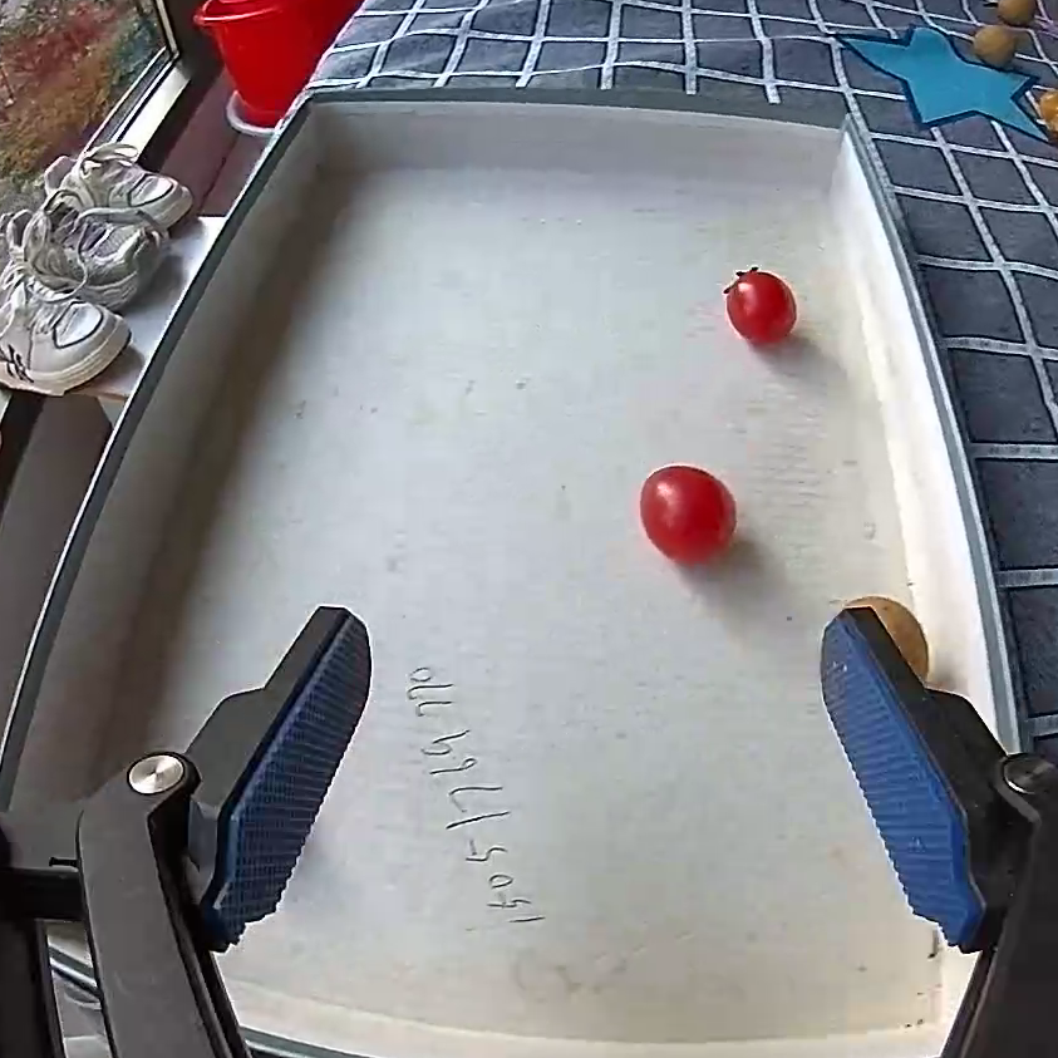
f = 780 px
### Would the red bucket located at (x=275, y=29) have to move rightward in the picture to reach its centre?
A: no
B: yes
B: yes

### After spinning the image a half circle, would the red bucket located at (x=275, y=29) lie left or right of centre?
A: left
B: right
B: right

